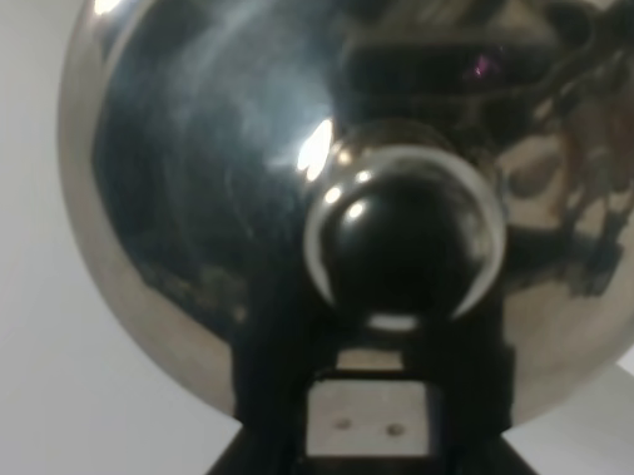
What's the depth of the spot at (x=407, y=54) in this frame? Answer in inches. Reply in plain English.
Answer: In camera coordinates, the spot at (x=407, y=54) has a depth of 3.5 inches.
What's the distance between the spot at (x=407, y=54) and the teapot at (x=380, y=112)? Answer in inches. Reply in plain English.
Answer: Measured point to point, the spot at (x=407, y=54) and the teapot at (x=380, y=112) are 0.3 inches apart.
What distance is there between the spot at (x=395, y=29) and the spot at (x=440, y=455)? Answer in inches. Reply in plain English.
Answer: The 3D distance between the spot at (x=395, y=29) and the spot at (x=440, y=455) comes to 2.1 inches.
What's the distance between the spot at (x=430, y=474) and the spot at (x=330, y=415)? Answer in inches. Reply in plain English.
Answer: The spot at (x=430, y=474) and the spot at (x=330, y=415) are 0.6 inches apart.
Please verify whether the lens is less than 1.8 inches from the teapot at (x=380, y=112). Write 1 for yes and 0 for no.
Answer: 0
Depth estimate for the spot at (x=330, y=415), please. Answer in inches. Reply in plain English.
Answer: By my estimate, the spot at (x=330, y=415) is 4.0 inches from the camera.
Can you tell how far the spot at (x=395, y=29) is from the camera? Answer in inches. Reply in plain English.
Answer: Looking through the camera, the spot at (x=395, y=29) is about 3.6 inches away.
